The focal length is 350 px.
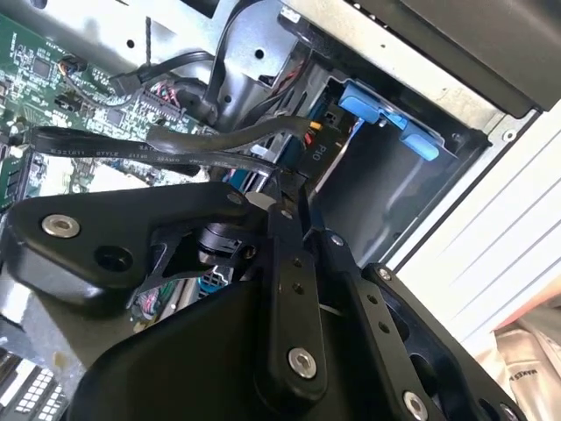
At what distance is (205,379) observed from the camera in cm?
6.1

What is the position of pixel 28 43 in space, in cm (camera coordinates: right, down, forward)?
(-18.2, -12.1, 25.0)

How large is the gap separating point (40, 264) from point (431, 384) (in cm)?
9.4

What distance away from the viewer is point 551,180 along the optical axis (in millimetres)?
324

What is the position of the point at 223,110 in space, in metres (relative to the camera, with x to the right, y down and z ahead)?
(-0.045, -0.081, 0.283)

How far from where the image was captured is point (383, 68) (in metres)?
0.120

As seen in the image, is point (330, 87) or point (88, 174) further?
point (88, 174)

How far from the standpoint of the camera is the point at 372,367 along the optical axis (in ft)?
0.234

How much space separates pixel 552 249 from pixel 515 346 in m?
0.231

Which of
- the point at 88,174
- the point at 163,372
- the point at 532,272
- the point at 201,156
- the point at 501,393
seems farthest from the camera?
the point at 532,272

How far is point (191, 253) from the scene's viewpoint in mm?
103

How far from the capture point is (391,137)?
0.220 metres

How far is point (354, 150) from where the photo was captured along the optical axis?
25.5cm

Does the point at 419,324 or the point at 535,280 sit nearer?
the point at 419,324

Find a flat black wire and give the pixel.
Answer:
(97,149)

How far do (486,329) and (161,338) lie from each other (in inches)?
18.43

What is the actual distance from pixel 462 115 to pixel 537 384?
53.1 centimetres

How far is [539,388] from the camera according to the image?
473 millimetres
